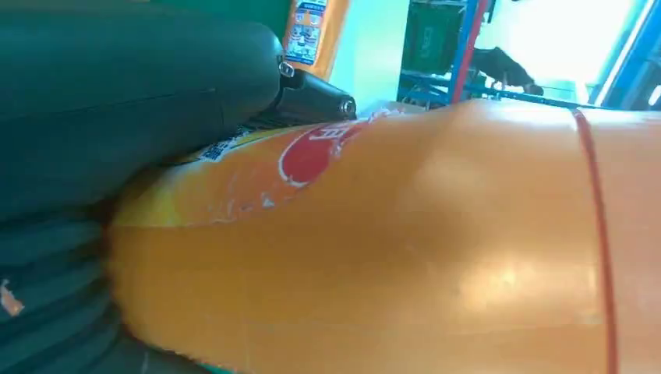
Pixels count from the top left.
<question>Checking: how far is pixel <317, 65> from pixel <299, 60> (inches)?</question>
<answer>1.0</answer>
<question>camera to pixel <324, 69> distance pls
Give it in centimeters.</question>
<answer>48.9</answer>
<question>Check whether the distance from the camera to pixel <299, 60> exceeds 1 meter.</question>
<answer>Nope</answer>
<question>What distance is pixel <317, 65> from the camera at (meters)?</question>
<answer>0.474</answer>
